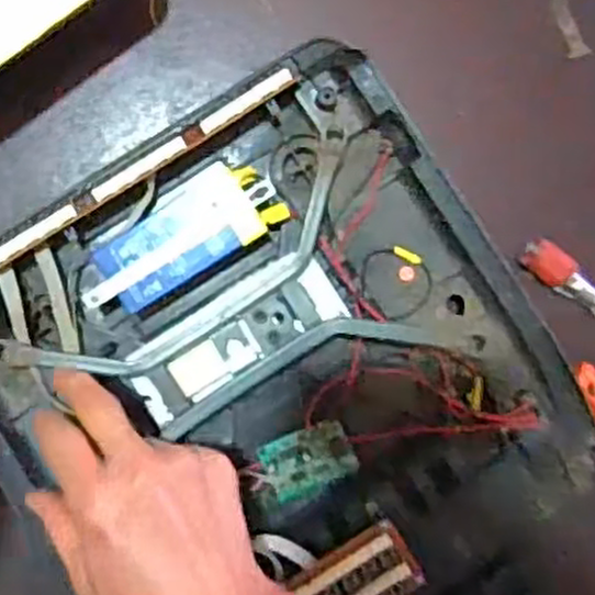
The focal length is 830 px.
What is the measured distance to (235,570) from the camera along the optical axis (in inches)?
15.92

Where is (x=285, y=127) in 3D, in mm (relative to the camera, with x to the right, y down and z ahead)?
(-8, -113, 538)

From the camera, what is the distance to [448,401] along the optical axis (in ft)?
1.758

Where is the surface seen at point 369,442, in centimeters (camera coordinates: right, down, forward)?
(4.2, 8.6, 53.4)

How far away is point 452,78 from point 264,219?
0.626ft

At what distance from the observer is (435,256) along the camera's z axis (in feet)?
1.731

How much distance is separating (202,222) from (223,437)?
0.138m

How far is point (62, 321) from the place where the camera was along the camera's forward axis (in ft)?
1.674

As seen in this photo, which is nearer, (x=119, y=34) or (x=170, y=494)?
(x=170, y=494)

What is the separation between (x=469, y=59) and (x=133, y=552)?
39.6cm

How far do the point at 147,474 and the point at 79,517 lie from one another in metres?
0.037

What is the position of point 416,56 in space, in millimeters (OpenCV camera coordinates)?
(85, -175, 591)

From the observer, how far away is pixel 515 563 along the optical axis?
57.5cm

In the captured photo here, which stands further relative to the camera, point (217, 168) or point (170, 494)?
point (217, 168)

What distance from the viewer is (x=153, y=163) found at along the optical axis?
1.643 feet

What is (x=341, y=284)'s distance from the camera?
536mm

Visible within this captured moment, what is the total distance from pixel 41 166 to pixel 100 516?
263 millimetres

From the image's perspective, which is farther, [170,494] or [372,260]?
[372,260]

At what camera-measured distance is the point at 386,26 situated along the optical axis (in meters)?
0.585

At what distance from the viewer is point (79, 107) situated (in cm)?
55.6

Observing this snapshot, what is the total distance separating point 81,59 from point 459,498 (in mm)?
379
